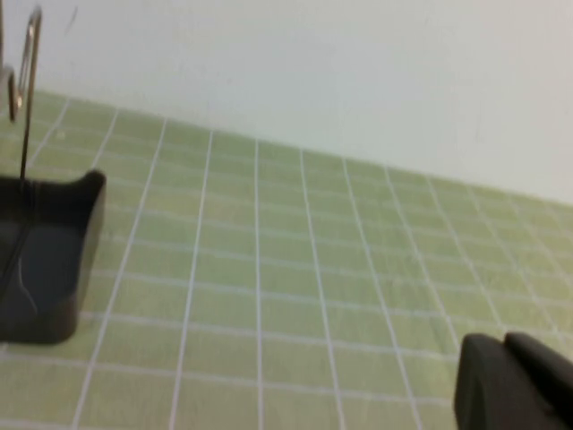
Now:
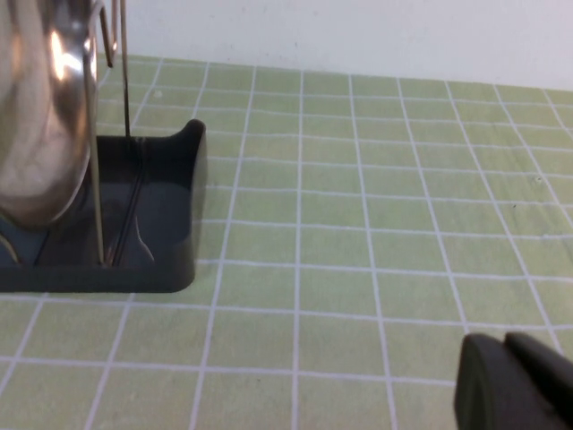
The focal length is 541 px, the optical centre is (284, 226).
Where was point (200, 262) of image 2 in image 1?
[83, 314]
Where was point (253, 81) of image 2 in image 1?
[162, 133]
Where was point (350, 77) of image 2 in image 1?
[257, 142]
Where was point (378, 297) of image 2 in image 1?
[260, 362]
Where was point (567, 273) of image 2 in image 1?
[431, 349]
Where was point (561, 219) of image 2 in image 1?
[430, 297]
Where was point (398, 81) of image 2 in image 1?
[301, 151]
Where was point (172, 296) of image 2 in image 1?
[49, 350]
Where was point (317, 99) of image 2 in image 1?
[223, 160]
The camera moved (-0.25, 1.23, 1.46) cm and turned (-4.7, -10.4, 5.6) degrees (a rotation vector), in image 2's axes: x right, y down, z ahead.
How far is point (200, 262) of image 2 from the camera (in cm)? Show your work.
Match in image 1: (83, 314)
Lens distortion: small
With the camera's turn undone = (83, 314) rotated by (4.7, 10.4, -5.6) degrees = (197, 279)
Disparity in y = 279 - 262 = 17 px
Pixels from centre = 279 - 226 = 53 px
Depth = (focal length * move down - pixels from centre * move ahead) / disparity = (541 * 1.23 - 53 * 1.46) / 17 = (665.43 - 77.38) / 17 = 588.05 / 17 = 34.6 cm
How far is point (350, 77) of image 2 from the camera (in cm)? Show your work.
Match in image 1: (257, 142)
Lens distortion: small
With the camera's turn undone = (257, 142) rotated by (4.7, 10.4, -5.6) degrees = (345, 93)
Disparity in y = 93 - 77 = 16 px
Pixels from centre = 93 - 226 = -133 px
Depth = (focal length * move down - pixels from centre * move ahead) / disparity = (541 * 1.23 - (-133) * 1.46) / 16 = (665.43 - (-194.18)) / 16 = 859.61 / 16 = 53.7 cm
